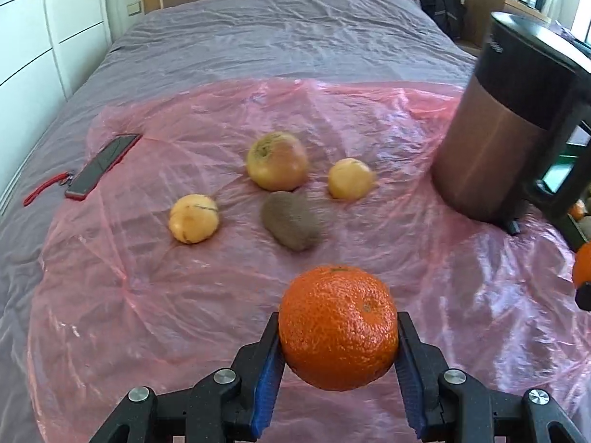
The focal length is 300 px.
In this photo, the way the orange mandarin near 338,326 must go, left or right, to reach the phone near 102,160 is left.
Left/right direction to push the phone near 102,160 to the kiwi near 291,220: right.
Looking at the image, the orange mandarin near 338,326 is positioned relative to the apple near 277,160 in this vertical direction: down.
The apple near 277,160 lies, in relation to the phone near 102,160, on the right side of it in the image.
Pushing the orange mandarin near 338,326 to the apple near 277,160 moves it, in depth from the camera, farther
